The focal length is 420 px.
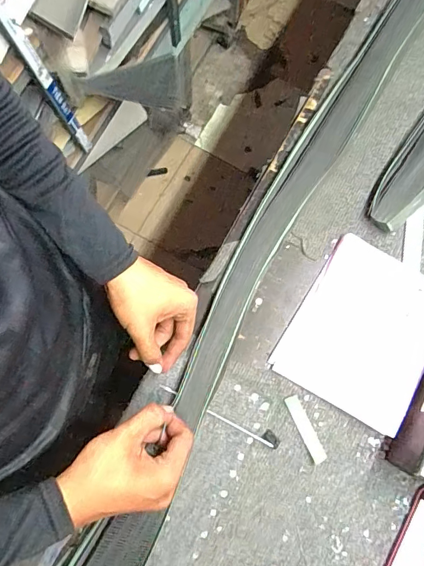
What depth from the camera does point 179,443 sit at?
422mm

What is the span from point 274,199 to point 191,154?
111.5cm

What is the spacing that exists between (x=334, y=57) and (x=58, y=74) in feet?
1.703

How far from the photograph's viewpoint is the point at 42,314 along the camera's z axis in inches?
14.10

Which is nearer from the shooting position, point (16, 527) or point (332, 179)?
point (16, 527)

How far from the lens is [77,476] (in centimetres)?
37.6

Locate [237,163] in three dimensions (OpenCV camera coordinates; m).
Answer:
(0.100, -0.456, 1.596)

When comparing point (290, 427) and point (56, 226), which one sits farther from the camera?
point (290, 427)

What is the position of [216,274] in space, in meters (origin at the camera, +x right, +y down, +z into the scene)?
(0.008, -0.011, 0.535)

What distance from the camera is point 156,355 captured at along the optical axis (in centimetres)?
46.1

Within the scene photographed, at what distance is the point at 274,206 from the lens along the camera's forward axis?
54.7 cm

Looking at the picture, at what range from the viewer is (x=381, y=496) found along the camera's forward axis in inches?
18.89

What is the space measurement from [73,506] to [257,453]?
219mm

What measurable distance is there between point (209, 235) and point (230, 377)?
1070mm

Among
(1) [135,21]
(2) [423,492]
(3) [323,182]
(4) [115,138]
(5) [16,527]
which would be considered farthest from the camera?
(4) [115,138]

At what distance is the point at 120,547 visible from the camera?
0.480 m

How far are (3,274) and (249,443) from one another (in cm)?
33.9

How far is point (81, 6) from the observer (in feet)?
2.303

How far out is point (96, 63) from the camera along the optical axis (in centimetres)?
94.5

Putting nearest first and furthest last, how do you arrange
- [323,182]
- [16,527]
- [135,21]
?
[16,527] < [323,182] < [135,21]

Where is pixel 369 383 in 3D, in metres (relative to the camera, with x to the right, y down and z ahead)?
(0.195, 0.124, 0.503)

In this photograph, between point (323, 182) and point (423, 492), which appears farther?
point (323, 182)

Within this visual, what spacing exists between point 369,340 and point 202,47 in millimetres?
1301
